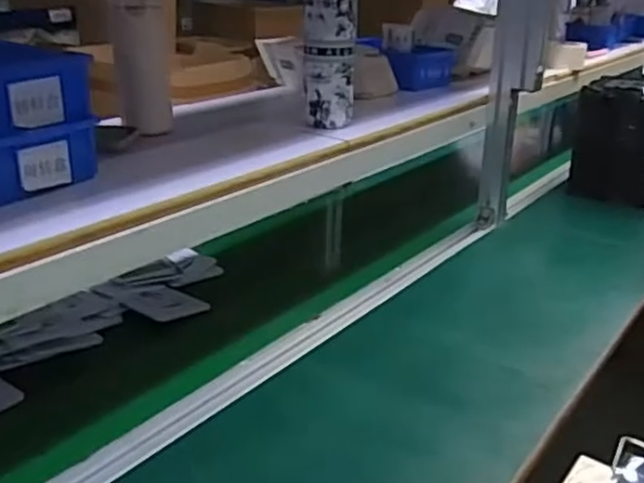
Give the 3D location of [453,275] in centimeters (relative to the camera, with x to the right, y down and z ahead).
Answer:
(20.0, 5.2, 103.5)

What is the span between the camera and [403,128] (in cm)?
94.7

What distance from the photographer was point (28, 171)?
641 millimetres

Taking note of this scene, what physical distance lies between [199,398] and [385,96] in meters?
0.609

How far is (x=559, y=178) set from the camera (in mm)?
1358

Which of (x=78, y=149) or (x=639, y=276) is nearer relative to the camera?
(x=78, y=149)

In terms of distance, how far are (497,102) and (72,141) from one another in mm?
717

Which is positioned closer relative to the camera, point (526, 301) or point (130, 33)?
point (130, 33)

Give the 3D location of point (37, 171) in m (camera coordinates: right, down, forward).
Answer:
(-0.261, -0.065, 0.649)

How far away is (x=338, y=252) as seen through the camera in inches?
56.30

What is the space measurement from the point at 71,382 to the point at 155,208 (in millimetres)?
263

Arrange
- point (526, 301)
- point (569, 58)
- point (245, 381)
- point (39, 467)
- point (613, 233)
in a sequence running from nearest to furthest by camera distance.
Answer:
point (39, 467), point (245, 381), point (526, 301), point (613, 233), point (569, 58)

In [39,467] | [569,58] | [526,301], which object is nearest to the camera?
[39,467]

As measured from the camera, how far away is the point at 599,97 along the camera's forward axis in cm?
129.8

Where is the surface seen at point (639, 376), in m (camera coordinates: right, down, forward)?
(0.878, 0.374, 1.847)

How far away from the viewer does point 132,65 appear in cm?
81.3

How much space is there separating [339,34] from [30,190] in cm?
41.5

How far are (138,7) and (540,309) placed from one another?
651mm

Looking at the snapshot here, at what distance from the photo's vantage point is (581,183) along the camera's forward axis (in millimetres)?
1352

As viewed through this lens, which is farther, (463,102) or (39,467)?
(463,102)

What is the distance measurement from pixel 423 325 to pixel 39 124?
1.627 ft

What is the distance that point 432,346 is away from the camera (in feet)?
2.708

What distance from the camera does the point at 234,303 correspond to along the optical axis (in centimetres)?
95.7
